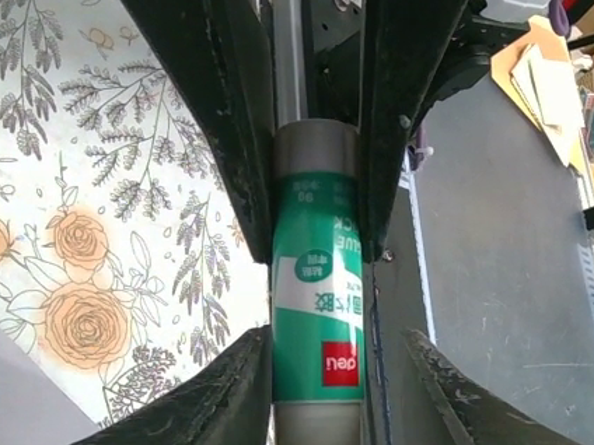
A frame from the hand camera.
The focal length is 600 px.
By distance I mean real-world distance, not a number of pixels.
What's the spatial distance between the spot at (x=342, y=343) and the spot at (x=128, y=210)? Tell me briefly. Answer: 0.220 m or so.
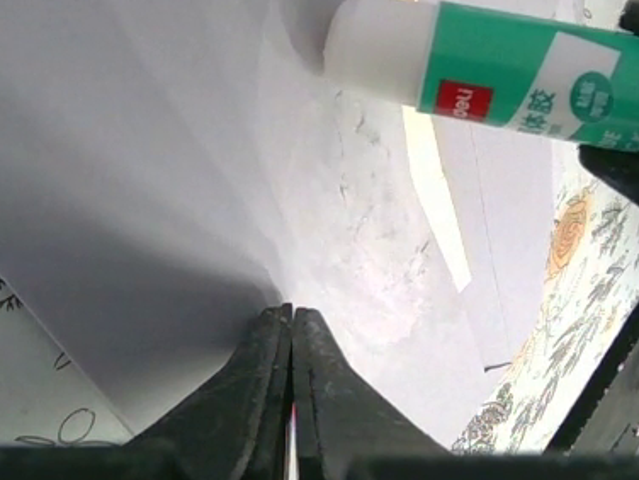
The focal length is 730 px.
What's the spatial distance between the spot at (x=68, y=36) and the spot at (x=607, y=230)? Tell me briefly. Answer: 0.248 m or so.
